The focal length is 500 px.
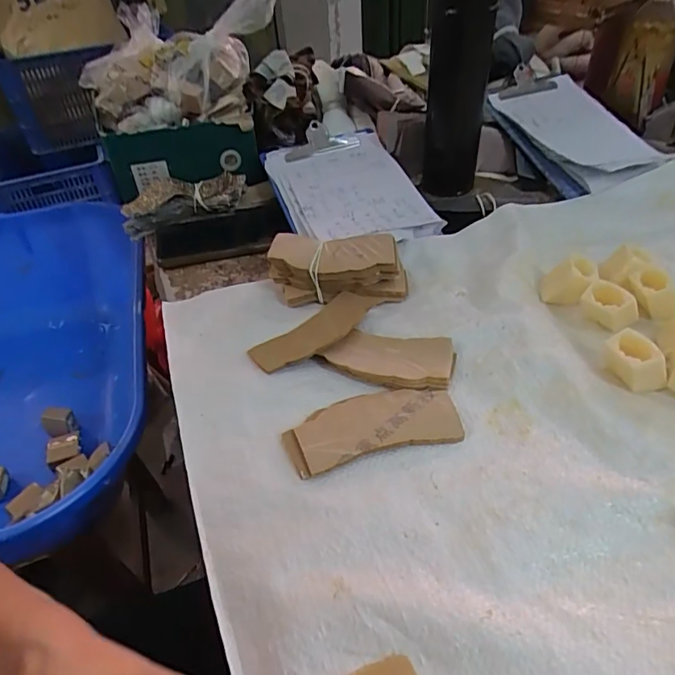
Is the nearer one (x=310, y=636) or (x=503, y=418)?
(x=310, y=636)

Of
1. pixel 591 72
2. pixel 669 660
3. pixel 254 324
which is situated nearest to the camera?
pixel 669 660

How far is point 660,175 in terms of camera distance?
0.595m

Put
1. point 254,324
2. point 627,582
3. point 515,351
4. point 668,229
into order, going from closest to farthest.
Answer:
1. point 627,582
2. point 515,351
3. point 254,324
4. point 668,229

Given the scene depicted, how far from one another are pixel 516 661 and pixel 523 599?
3.2 cm

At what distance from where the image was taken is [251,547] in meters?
0.296

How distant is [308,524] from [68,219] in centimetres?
71.9

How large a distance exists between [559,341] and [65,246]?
76.7 cm

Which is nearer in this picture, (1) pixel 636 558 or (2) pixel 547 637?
(2) pixel 547 637

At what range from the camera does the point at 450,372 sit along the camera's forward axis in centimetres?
38.3

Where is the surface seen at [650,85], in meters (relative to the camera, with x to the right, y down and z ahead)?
(0.433, -0.348, 0.698)

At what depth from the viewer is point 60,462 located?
2.069 ft

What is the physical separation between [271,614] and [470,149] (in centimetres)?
56.7

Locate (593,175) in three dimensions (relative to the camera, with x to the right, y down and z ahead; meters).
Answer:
(0.302, -0.190, 0.594)

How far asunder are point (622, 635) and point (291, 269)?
1.135 ft

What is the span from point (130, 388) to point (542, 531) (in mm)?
614

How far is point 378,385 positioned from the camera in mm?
383

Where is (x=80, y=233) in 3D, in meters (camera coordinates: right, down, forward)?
(-0.416, -0.169, 0.817)

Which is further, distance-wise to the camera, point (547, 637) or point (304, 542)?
point (304, 542)

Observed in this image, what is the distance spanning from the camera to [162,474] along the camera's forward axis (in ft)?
3.827

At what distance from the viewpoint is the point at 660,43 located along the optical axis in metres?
0.667

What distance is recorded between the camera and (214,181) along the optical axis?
0.582 metres

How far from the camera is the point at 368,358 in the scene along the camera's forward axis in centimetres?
40.0
